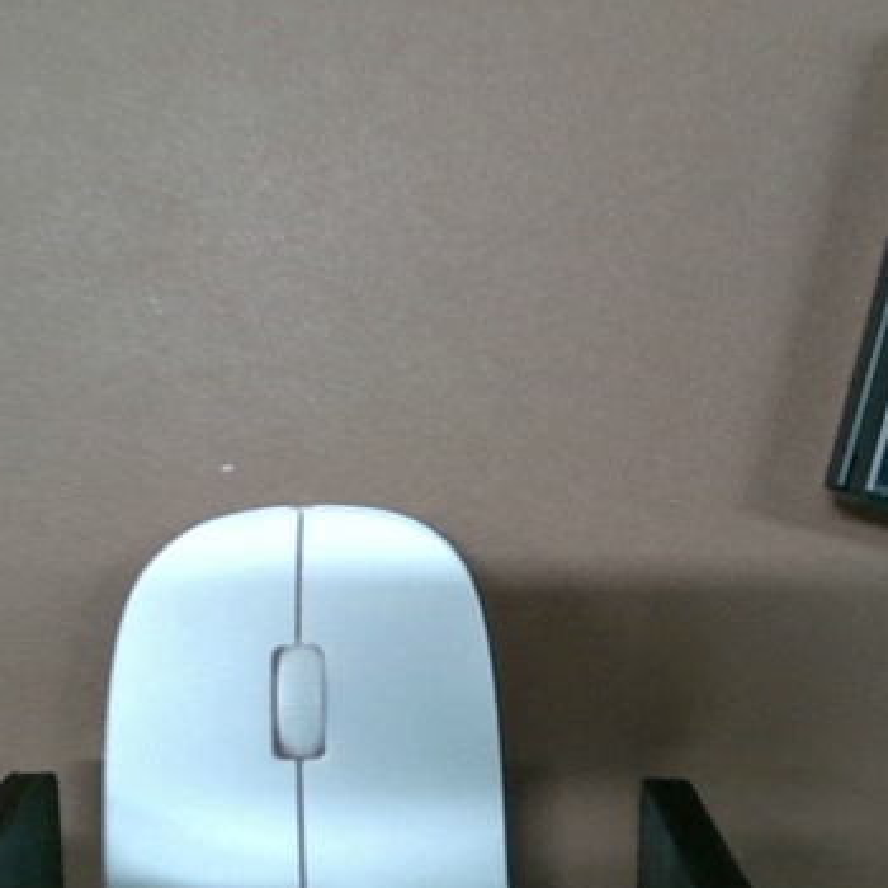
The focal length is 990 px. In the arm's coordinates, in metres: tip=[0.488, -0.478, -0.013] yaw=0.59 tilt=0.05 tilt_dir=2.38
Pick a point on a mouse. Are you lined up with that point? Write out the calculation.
Mouse: at (308, 803)
Where the gripper would land: (352, 801)
Offset right in the picture ≈ -0.004 m
Offset up in the picture ≈ 0.011 m
Picture right, in the arm's axes = (cos(yaw), sin(yaw)) = (cos(0.59), sin(0.59)) = (0.831, 0.556)
Picture up, in the arm's axes = (-sin(yaw), cos(yaw)) = (-0.556, 0.831)
Move = offset right · picture right + offset up · picture up = -0.004 · (0.831, 0.556) + 0.011 · (-0.556, 0.831) = (-0.009, 0.007) m
New position = tip + move = (0.488, -0.478) + (-0.009, 0.007) = (0.479, -0.471) m
Length of the move = √((-0.009)² + 0.007²) = 0.011 m
Lined up (within 0.02 m)? 0.011 < 0.02, so yes
